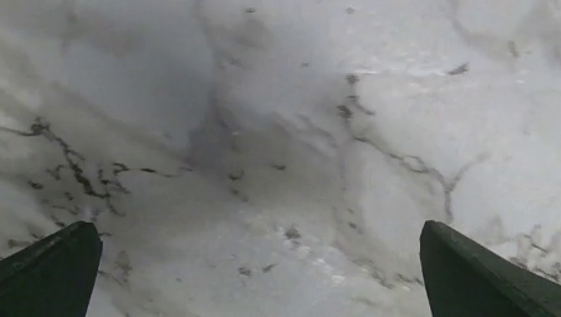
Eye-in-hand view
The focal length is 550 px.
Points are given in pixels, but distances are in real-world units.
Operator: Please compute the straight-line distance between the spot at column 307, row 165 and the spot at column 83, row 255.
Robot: 72 mm
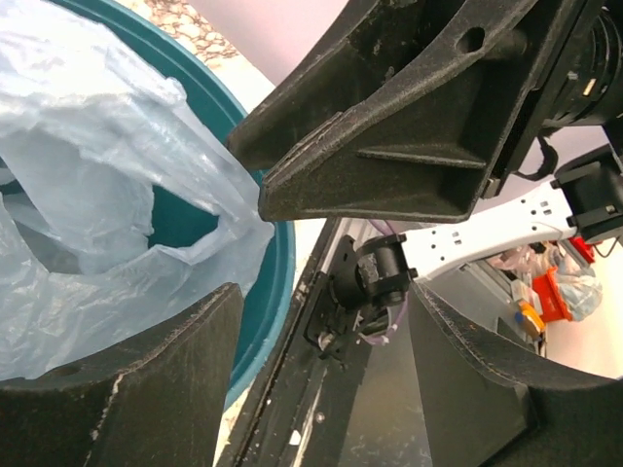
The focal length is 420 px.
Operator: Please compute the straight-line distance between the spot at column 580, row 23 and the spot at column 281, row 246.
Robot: 180 mm
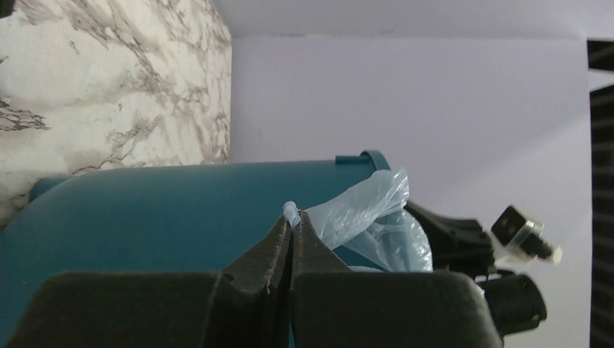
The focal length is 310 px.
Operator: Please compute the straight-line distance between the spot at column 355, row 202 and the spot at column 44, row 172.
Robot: 266 mm
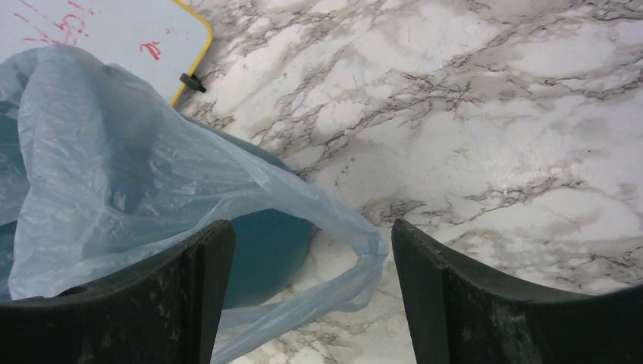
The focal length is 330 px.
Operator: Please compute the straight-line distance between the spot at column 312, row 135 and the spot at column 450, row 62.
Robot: 186 mm
